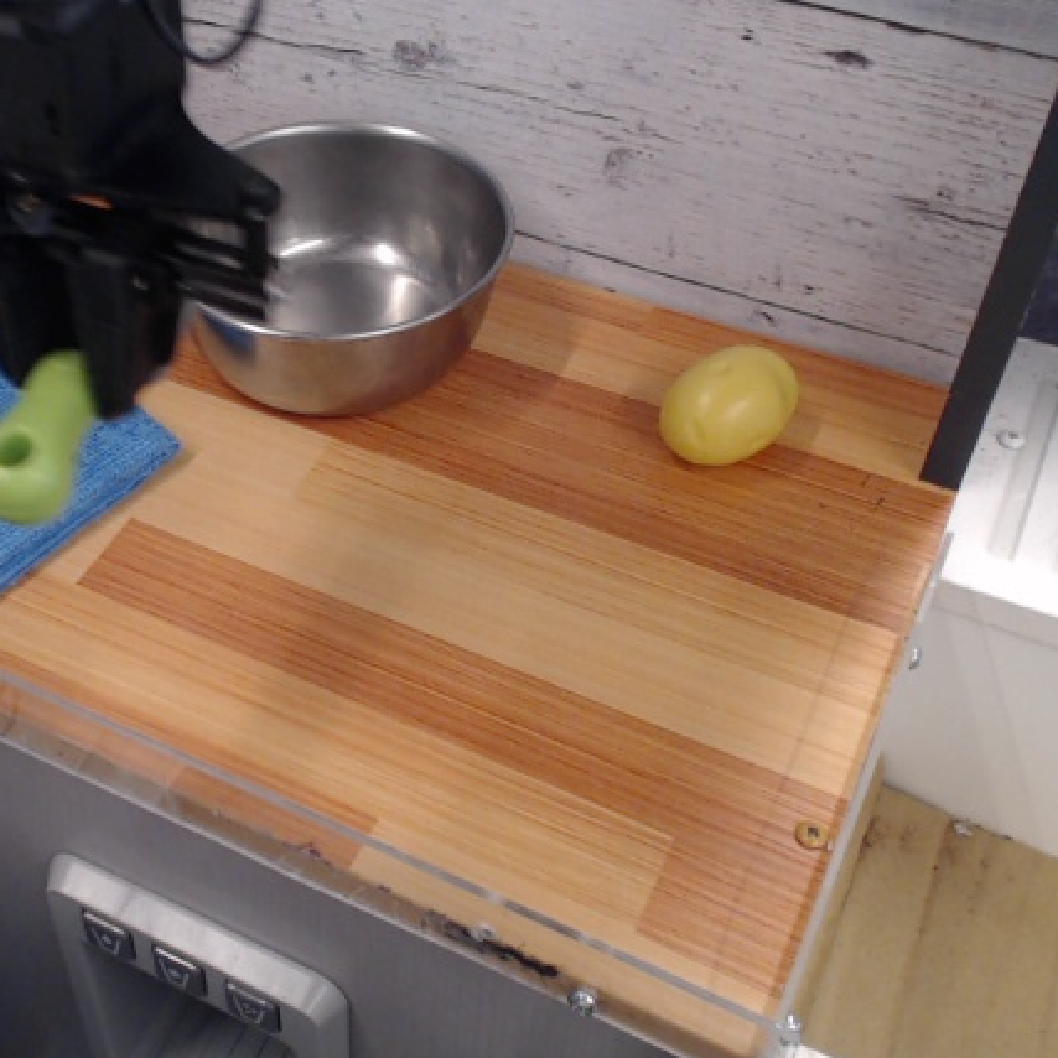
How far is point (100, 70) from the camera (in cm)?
30.1
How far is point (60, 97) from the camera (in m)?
0.296
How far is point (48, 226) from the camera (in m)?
0.333
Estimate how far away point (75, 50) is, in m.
0.290
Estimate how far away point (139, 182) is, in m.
0.307
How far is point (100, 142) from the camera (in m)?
0.310
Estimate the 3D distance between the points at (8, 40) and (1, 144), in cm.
2.7
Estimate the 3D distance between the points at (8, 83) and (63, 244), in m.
0.045
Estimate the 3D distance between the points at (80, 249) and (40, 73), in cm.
4.9
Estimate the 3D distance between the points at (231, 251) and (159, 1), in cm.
5.4
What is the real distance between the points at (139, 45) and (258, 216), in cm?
4.4
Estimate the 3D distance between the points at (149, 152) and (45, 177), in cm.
2.2
